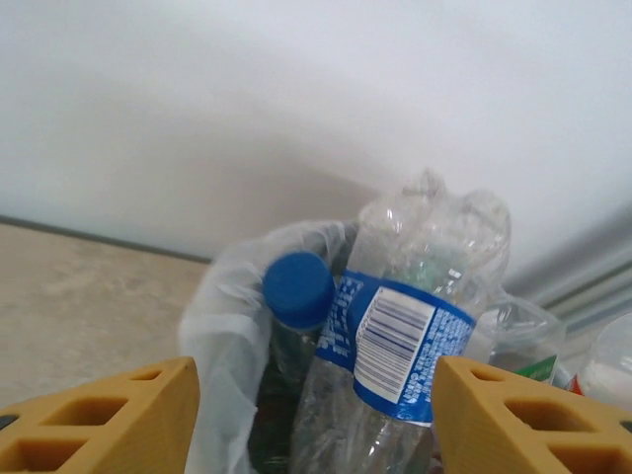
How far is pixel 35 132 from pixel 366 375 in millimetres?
368

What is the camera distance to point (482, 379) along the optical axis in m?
0.080

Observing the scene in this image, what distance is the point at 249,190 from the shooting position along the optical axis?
421 millimetres

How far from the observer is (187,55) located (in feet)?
0.985

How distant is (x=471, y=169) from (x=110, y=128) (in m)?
0.360

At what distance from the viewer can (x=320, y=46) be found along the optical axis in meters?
0.301

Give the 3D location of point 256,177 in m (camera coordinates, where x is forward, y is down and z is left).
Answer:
(0.407, -0.060, 0.060)

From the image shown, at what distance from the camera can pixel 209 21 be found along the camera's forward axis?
0.281m

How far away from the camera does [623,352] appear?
16.4 cm

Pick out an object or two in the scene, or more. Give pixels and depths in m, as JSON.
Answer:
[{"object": "blue-labelled bottle", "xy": [405, 346], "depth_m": 0.138}]

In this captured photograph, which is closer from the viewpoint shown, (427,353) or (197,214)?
(427,353)

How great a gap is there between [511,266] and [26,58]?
0.611 metres

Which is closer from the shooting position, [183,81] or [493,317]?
[493,317]

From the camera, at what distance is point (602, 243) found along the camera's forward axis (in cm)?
50.0

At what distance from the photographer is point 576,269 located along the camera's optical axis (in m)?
0.519

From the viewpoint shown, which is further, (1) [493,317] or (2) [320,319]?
(1) [493,317]

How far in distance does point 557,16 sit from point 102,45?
345 millimetres

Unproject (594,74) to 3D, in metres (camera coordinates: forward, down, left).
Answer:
(0.334, -0.138, -0.243)
